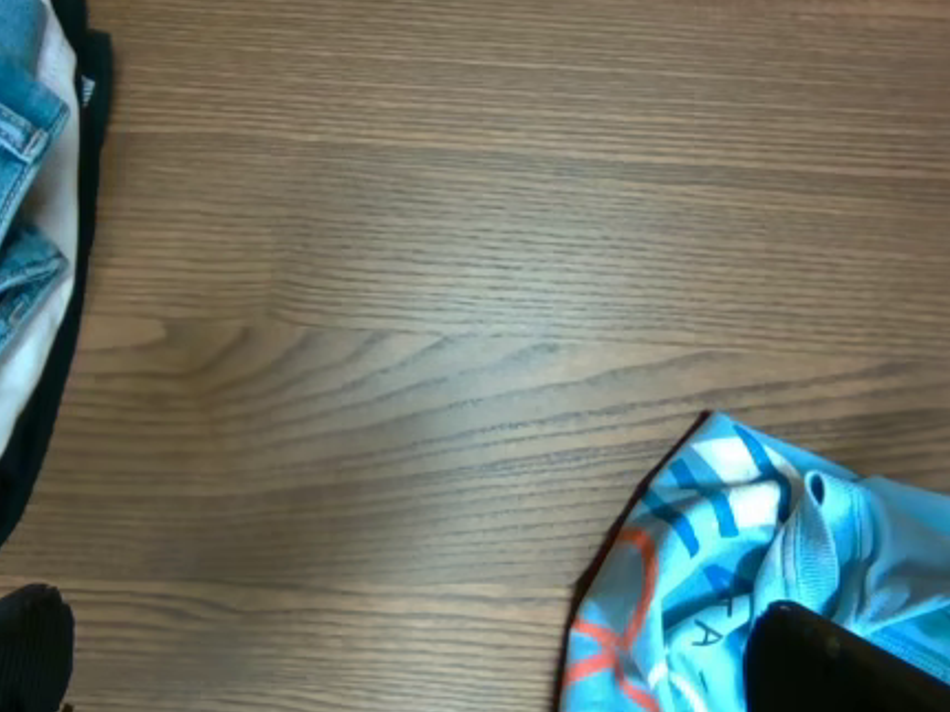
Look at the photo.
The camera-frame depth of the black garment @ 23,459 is 311 mm.
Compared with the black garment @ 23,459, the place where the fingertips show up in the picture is lower.
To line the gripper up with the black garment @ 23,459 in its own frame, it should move 171 mm left and 98 mm down.
